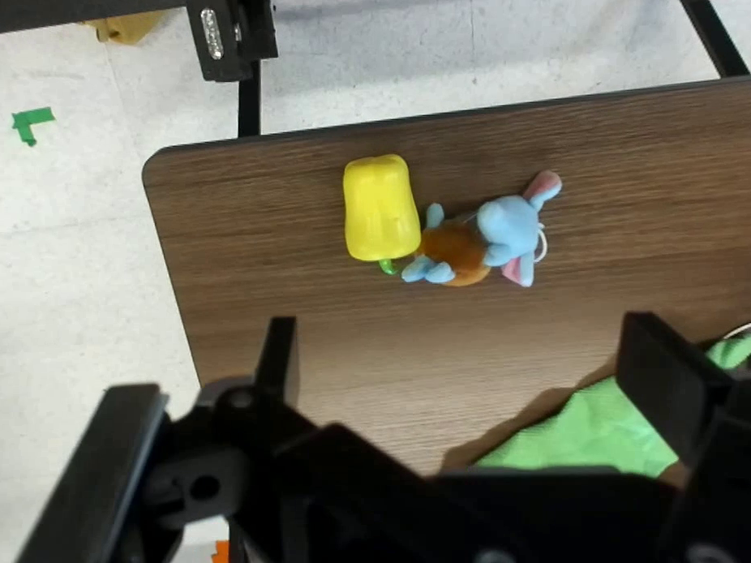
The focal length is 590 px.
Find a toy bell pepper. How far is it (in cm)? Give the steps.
Pixel: (384, 233)
Edge pixels: (346, 220), (416, 210)
Size in pixels = sqrt((416 - 346)^2 + (220 - 210)^2) = 71 px
True size ≈ 3.7 cm
Depth = focal length * true size / size in pixels = 590 * 3.7 / 71 = 30.7 cm
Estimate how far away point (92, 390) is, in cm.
128.0
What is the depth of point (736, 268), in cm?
38.3
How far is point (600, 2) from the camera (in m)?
0.906
